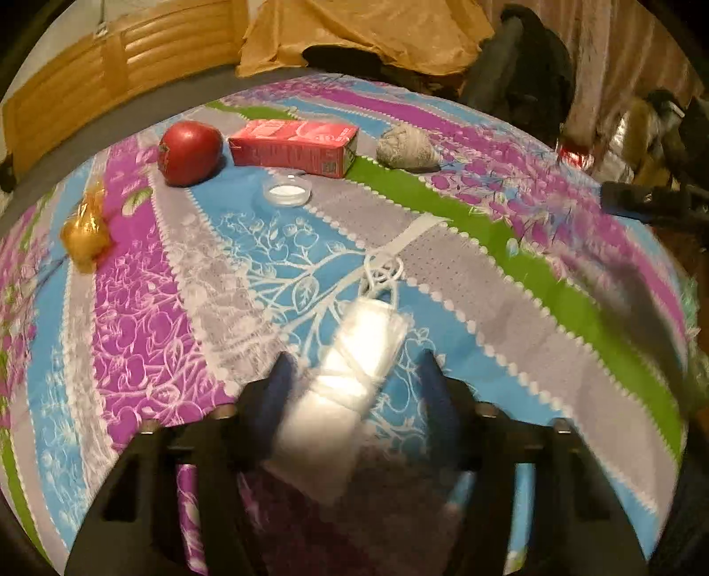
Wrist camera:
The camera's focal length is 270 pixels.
Prompt: What is the true 3D distance from the surface at (559, 364) to the red apple at (189, 152)? No need to be exact.
Response: Approximately 0.36 m

Prompt: What is the true 3D distance from the surface at (270, 170) to the white wrapper at (350, 377)? No need to be exact.
Response: Approximately 0.22 m

Prompt: What is the true 3D distance from the surface at (287, 337) to the bed cover at (146, 337)? No need to be exact.
Response: Approximately 0.09 m

Prompt: What is the true 3D distance from the surface at (506, 82) to the surface at (556, 413)? No need to be exact.
Response: Approximately 1.30 m

Prompt: What is the true 3D distance from the surface at (417, 395) to the surface at (478, 306)? No need to be exact.
Response: Approximately 0.07 m

Prompt: If I'm looking through this camera, how far away is the white wrapper at (350, 377)? No need to be exact.
Response: Approximately 0.10 m

